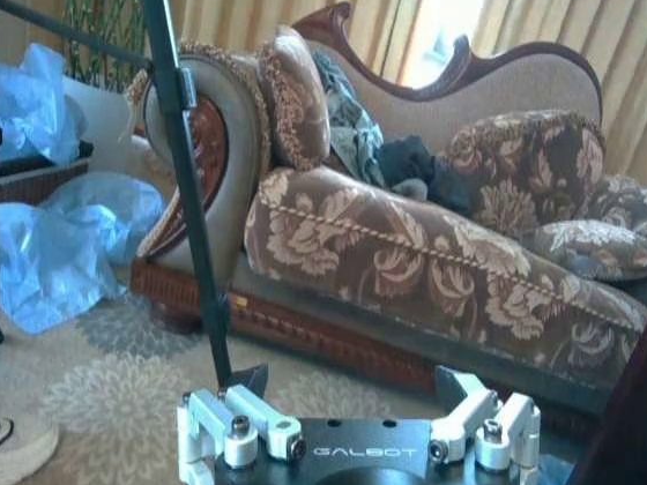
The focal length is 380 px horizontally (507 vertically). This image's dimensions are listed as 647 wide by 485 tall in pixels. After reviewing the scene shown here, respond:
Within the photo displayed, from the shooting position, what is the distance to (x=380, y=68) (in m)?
2.40

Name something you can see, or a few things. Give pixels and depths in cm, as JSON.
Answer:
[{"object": "sofa", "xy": [446, 271], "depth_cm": 99.9}]

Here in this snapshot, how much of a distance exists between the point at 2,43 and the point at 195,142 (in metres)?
2.05

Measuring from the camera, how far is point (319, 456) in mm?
128

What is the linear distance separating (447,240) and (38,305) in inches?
43.89

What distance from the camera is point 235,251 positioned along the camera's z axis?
1.06 metres

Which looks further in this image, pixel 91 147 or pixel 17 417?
pixel 91 147

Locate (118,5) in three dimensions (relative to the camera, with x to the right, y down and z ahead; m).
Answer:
(-1.010, -0.878, 1.892)

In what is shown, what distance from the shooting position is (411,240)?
999mm

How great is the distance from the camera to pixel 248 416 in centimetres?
14.6

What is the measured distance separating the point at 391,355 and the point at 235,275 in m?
0.50

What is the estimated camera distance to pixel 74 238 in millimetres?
1204

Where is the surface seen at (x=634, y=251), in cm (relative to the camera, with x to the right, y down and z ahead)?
(103.7, 2.2, 121.3)

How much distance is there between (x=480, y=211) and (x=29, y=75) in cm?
169.5

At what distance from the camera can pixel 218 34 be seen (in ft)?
7.83

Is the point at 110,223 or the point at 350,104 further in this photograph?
the point at 350,104

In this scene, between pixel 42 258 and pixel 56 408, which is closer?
pixel 56 408

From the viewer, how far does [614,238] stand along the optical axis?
126.0 centimetres
